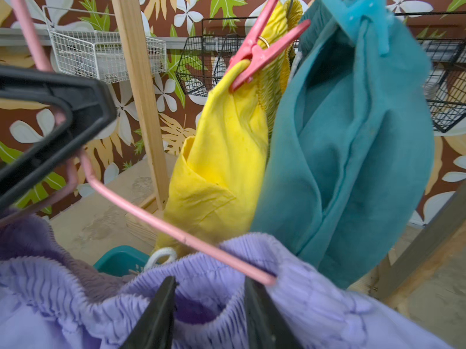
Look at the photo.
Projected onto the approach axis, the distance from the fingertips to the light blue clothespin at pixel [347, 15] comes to 5.1 cm.
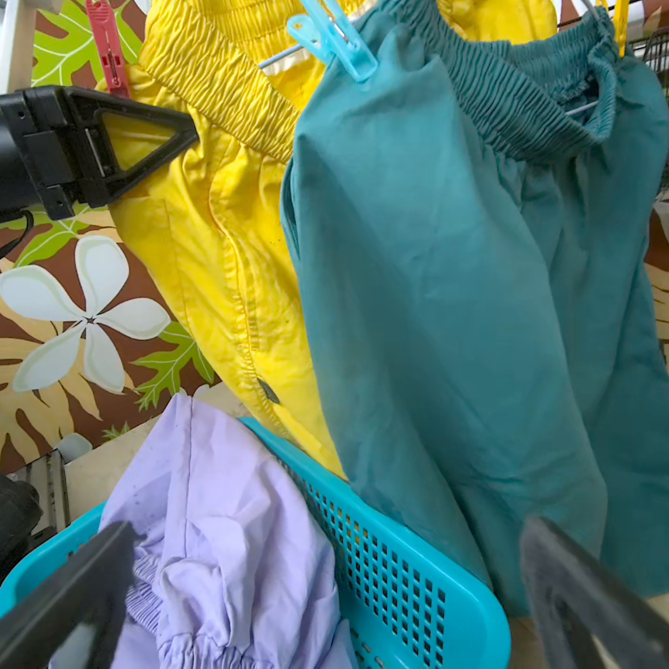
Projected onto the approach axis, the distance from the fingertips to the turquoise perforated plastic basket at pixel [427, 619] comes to 9.9 cm.
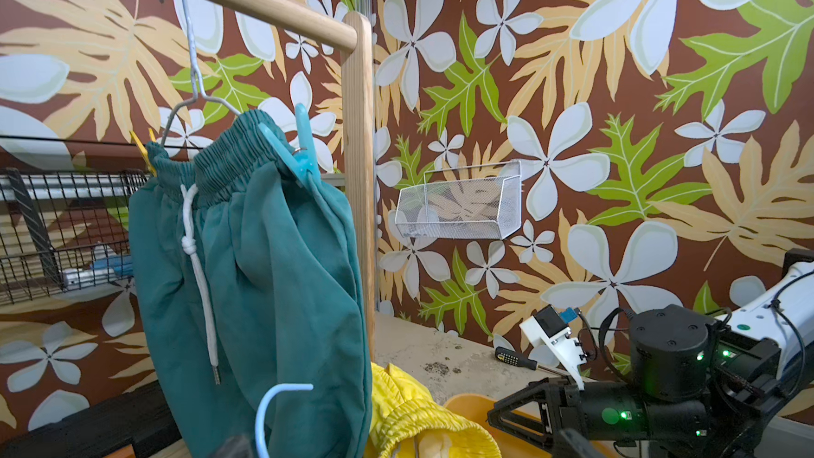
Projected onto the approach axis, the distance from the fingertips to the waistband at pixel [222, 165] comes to 19.0 cm.
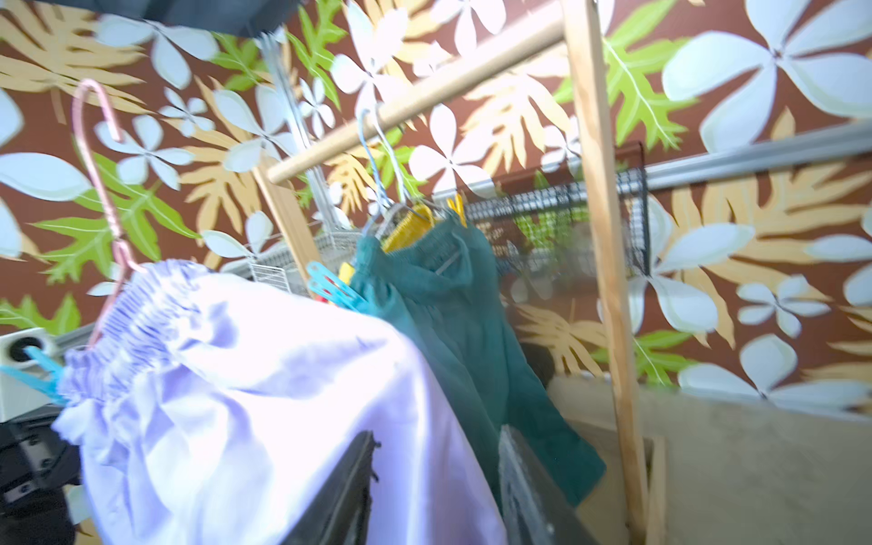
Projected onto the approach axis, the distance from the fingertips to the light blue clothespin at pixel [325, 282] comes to 16.4 cm.
